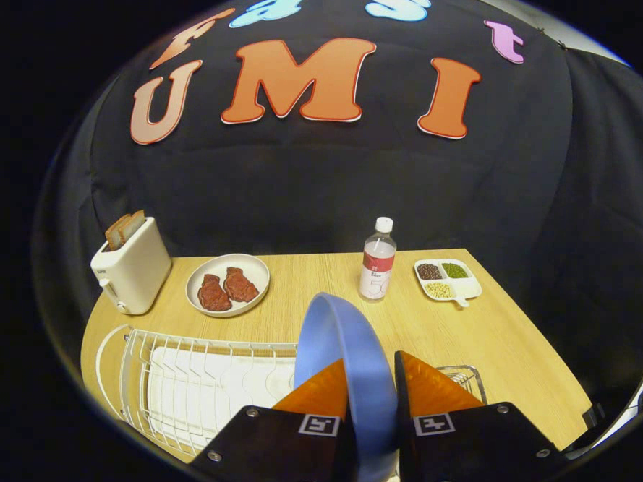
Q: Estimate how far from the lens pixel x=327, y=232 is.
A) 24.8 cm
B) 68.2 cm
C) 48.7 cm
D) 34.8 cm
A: B) 68.2 cm
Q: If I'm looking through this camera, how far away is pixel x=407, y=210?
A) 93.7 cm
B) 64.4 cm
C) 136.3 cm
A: B) 64.4 cm
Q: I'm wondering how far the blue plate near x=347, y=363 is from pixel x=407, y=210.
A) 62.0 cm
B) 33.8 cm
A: A) 62.0 cm
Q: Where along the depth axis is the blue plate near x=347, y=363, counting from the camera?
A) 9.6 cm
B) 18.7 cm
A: A) 9.6 cm
